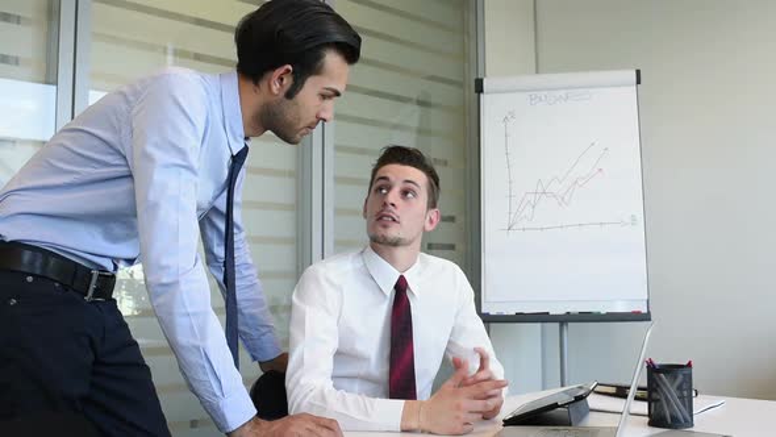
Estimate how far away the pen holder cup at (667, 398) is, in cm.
161.8
